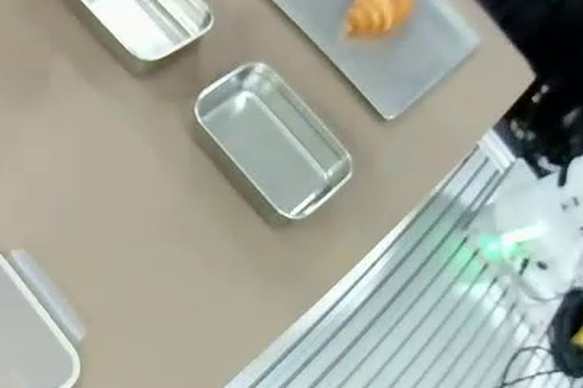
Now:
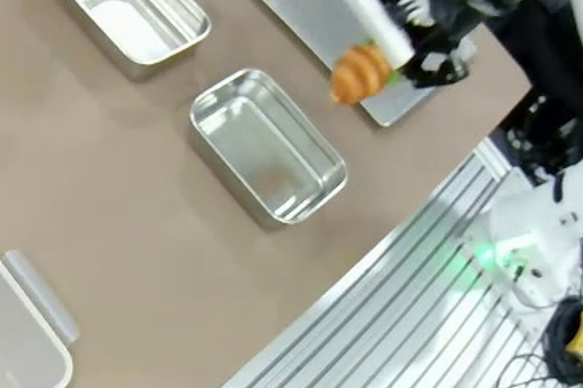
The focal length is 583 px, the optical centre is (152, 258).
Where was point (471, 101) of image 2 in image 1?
[475, 92]
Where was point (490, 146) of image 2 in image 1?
[494, 138]
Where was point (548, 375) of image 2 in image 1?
[554, 369]
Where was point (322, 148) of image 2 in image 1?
[326, 141]
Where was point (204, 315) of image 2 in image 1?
[211, 311]
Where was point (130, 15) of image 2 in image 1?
[133, 9]
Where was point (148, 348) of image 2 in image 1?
[155, 346]
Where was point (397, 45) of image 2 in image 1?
moved
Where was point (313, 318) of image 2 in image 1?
[320, 312]
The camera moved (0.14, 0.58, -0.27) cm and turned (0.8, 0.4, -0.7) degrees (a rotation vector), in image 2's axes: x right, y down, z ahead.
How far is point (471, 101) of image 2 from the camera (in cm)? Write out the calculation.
In image 1: (475, 92)
Lens distortion: too large to triangulate
Estimated depth ≈ 81.8 cm
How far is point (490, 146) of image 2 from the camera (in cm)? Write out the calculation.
In image 1: (494, 138)
Lens distortion: too large to triangulate
Estimated depth ≈ 97.6 cm
